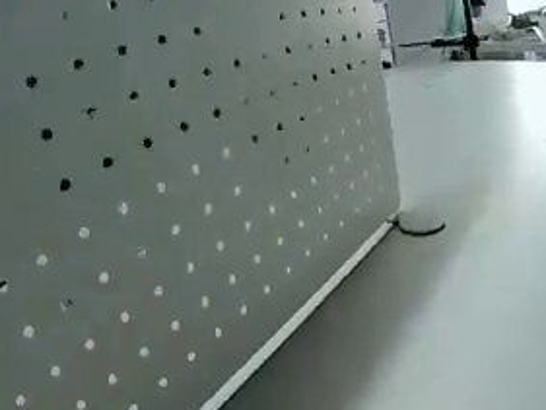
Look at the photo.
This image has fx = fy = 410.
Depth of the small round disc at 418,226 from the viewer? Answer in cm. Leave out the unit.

42

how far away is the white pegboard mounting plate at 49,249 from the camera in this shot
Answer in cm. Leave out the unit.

18

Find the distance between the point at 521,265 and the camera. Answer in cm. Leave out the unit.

31

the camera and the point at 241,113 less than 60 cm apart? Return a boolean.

True

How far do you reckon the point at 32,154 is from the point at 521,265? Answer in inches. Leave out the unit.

15

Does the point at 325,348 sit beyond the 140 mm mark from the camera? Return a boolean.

True

